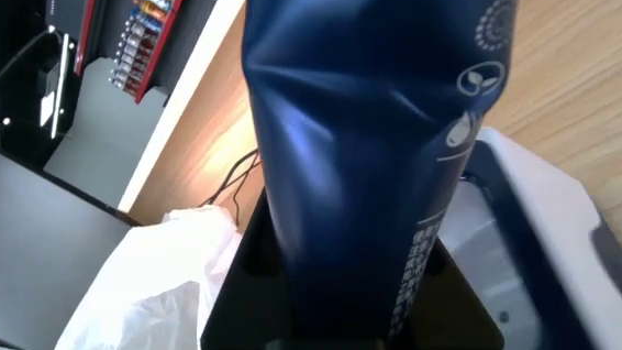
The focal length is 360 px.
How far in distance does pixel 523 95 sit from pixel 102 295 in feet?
1.18

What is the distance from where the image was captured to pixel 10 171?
0.59 metres

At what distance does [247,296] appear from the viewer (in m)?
0.07

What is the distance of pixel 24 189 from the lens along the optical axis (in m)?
0.62

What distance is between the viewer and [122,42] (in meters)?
1.97

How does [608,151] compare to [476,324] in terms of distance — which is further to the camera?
[608,151]

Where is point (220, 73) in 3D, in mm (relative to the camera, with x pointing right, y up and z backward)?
(-128, 144, -514)

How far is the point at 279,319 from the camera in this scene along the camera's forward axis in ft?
0.23

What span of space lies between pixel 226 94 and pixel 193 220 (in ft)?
1.02

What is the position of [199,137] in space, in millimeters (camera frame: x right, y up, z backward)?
(-193, 66, -630)

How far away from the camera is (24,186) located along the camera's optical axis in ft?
2.02

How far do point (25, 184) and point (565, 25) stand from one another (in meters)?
0.76

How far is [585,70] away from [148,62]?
219.5 cm

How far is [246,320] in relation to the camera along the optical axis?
0.07m

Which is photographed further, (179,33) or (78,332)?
(179,33)

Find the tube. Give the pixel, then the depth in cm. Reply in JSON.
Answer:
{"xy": [378, 126], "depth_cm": 4.9}

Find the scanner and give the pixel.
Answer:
(537,226)

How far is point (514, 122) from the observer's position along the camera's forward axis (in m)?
0.23

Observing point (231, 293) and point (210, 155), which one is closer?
point (231, 293)
